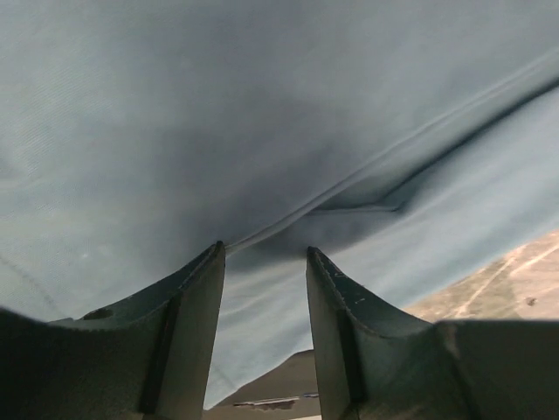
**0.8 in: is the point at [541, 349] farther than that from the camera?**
Yes

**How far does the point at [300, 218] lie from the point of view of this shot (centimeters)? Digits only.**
15.8

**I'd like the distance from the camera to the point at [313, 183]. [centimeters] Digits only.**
14.9

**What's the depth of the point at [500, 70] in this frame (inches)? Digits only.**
5.4

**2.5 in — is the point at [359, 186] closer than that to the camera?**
No

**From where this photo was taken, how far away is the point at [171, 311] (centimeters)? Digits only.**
8.1

